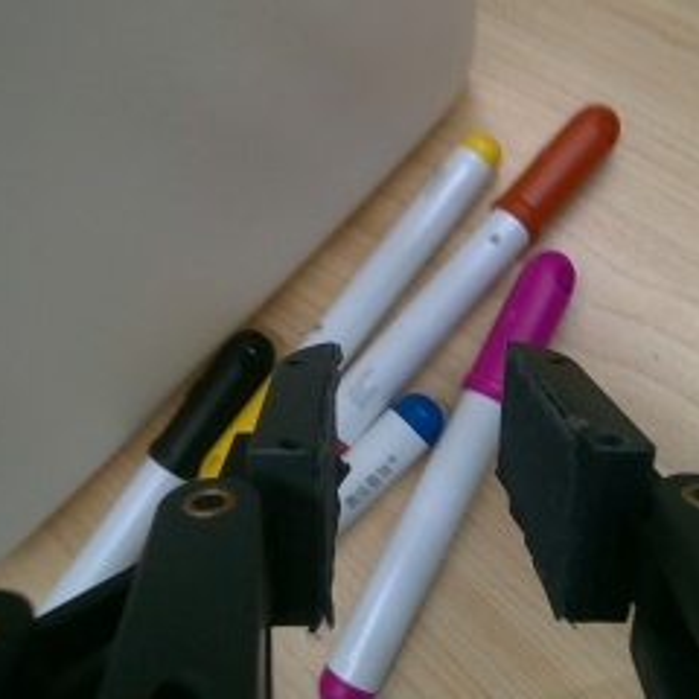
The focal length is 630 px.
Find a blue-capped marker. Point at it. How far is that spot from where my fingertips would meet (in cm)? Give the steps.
Where the fingertips would meet: at (415, 397), depth ≈ 11.2 cm
Blue-capped marker: at (403, 432), depth ≈ 16.8 cm
Ahead = object depth - fingertip depth = 16.8 - 11.2 = 5.6 cm
Right of the fingertips ≈ 0.1 cm
Down from the fingertips ≈ 1.3 cm
Total distance = √(ahead² + right² + down²) = √(5.6² + 0.1² + 1.3²) = 5.7 cm
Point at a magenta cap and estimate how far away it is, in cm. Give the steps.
Location: (540, 292)
Edge pixels: (489, 393), (561, 254)
Size in pixels = √((561 - 489)² + (393 - 254)²) = 157 px
True size ≈ 4.4 cm
Depth = focal length × true size / size in pixels = 630 × 4.4 / 157 = 17.7 cm
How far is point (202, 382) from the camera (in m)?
0.182
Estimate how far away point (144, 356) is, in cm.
15.8
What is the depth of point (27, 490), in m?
0.163
